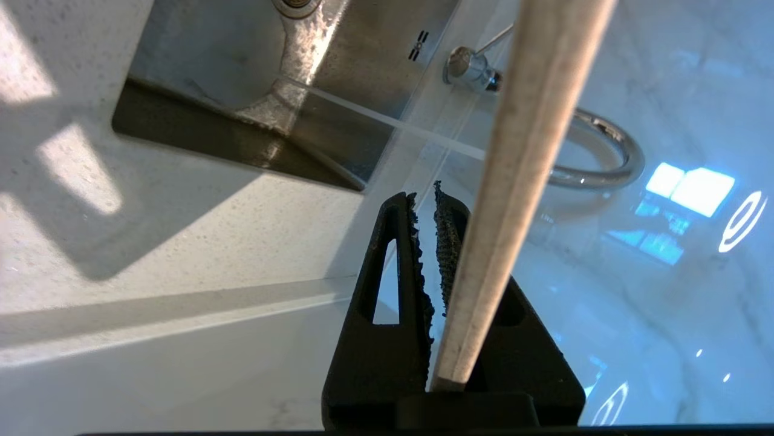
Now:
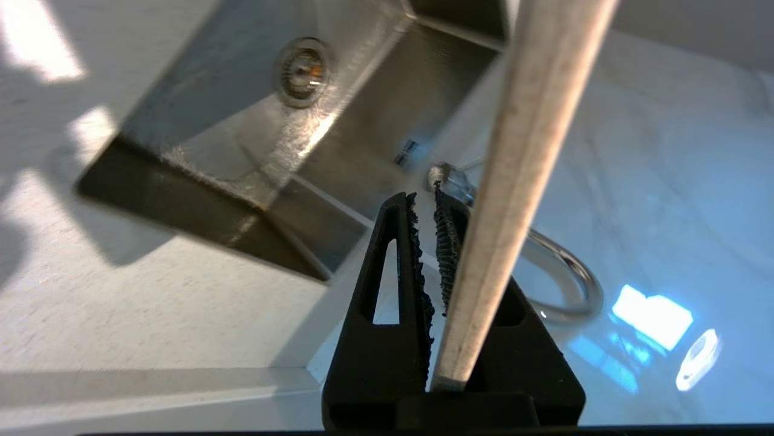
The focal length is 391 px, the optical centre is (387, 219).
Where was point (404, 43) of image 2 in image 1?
out of view
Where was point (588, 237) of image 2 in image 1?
[623, 100]
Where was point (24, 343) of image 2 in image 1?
[113, 275]
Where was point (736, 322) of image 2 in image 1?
out of view
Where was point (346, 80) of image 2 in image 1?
out of view
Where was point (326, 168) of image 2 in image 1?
[339, 79]
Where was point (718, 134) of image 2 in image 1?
out of view
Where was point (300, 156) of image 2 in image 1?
[311, 69]
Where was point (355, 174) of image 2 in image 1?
[370, 80]
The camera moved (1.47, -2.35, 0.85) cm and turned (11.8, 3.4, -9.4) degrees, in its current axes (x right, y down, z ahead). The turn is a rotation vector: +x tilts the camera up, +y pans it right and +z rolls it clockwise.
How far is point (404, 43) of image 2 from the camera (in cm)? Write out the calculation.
Match in image 1: out of view, so can't triangulate
Depth by eye ≈ 75.6 cm
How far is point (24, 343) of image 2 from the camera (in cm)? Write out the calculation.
Match in image 1: (113, 275)
Lens distortion: small
Corrected for the turn = (113, 275) rotated by (-11.8, -3.4, 9.4) degrees = (51, 312)
Shift in y = 312 - 343 = -31 px
Pixels from centre = 312 - 219 = 93 px
Depth = (focal length · move down - pixels from centre · move ahead) / shift = (391 · (-2.35) - 93 · 0.85) / (-31) = (-918.85 - 79.05) / (-31) = -997.9 / (-31) = 32.2 cm
